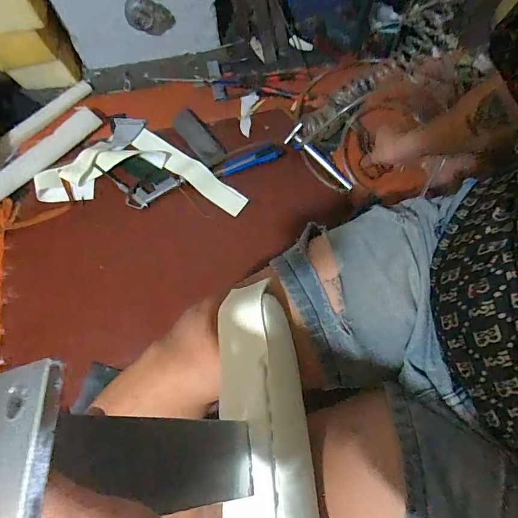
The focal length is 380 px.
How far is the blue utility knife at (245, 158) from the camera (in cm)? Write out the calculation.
Opposite edges: (213, 172), (283, 149)
Physical size parallel to the image plane: about 15.3 cm
Size in pixels = sqrt((283 - 213)^2 + (172 - 149)^2) = 74 px
Depth = focal length * physical size / size in pixels = 380 * 15.3 / 74 = 78.6 cm
